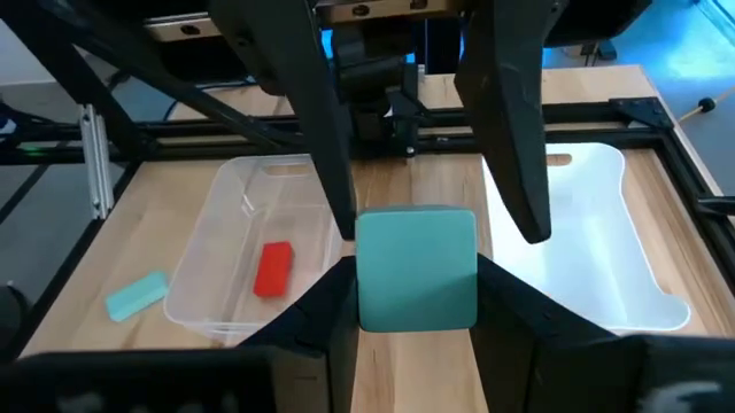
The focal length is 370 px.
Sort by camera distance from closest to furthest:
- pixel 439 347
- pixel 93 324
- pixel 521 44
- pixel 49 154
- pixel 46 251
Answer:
pixel 521 44, pixel 439 347, pixel 93 324, pixel 46 251, pixel 49 154

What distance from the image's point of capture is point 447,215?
9.3cm

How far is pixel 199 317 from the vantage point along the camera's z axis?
0.396m

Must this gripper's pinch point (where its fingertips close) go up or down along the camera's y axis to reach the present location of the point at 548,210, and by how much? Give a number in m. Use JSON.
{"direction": "up", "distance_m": 0.018}

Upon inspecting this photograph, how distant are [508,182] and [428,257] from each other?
0.144 ft

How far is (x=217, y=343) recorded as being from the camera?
0.379 m

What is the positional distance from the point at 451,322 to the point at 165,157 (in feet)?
1.931

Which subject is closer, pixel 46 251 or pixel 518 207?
pixel 518 207

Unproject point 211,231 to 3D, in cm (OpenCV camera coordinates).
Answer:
(-18.9, 2.7, 42.9)

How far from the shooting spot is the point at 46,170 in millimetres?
576

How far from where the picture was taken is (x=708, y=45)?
2130mm

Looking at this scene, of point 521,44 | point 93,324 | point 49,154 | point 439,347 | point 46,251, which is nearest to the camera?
point 521,44

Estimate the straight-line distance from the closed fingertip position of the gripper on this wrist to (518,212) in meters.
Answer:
0.040

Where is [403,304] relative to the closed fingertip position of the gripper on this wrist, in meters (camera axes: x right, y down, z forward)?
(-0.003, 0.006, -0.016)

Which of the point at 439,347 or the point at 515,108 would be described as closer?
the point at 515,108

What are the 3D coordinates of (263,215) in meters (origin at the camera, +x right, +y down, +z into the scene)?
(-0.144, 0.009, 0.478)

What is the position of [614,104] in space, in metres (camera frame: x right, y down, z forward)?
(0.328, -0.141, 0.504)

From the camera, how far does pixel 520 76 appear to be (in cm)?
10.7

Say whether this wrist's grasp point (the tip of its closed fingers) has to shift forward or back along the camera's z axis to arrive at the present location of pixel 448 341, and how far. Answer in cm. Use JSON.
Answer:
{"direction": "forward", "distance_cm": 24.8}

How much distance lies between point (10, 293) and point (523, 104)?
0.606 m

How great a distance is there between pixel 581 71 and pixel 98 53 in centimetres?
67.3

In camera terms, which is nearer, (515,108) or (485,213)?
(515,108)

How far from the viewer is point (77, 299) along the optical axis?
0.428m

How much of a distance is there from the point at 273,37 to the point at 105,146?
0.536 meters

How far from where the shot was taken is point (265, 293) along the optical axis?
1.297 feet

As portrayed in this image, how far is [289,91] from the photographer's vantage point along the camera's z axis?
10.6cm

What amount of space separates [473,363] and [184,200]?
42.0 centimetres
